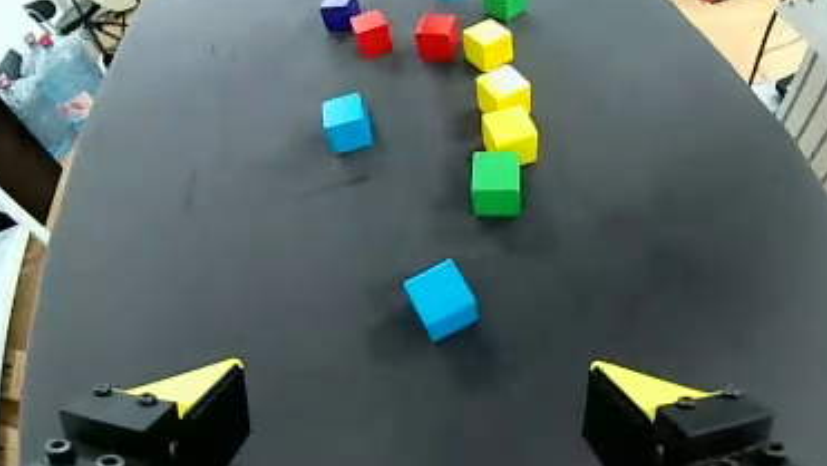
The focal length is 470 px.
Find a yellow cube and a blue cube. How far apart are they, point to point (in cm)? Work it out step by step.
Yellow cube: pixel (509, 130), depth ≈ 30.7 cm
Blue cube: pixel (440, 293), depth ≈ 25.0 cm
Gap in the image plane ≈ 10.8 cm
Depth gap = 30.7 − 25.0 = 5.7 cm
Distance = √(gap in the image plane² + depth gap²) = √(10.8² + 5.7²) = 12.2 cm
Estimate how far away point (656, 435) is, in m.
0.075
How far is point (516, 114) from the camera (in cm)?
31.3
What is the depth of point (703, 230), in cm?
27.0
